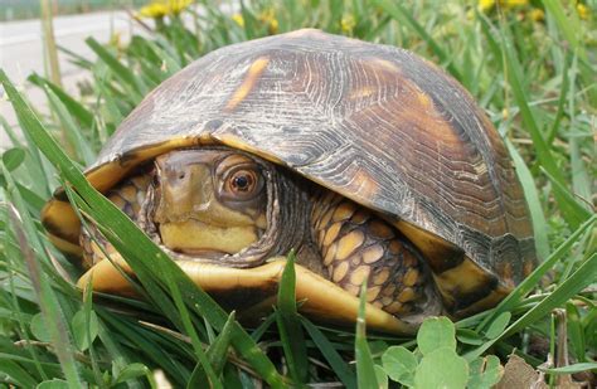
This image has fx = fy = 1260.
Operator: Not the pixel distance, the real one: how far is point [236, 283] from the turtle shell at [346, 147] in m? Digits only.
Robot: 0.048
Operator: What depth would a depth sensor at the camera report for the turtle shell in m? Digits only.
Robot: 0.328
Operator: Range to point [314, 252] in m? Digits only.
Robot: 0.338
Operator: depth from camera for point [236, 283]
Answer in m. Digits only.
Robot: 0.308
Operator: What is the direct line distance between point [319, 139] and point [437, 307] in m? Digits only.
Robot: 0.057
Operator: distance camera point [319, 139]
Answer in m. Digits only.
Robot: 0.327
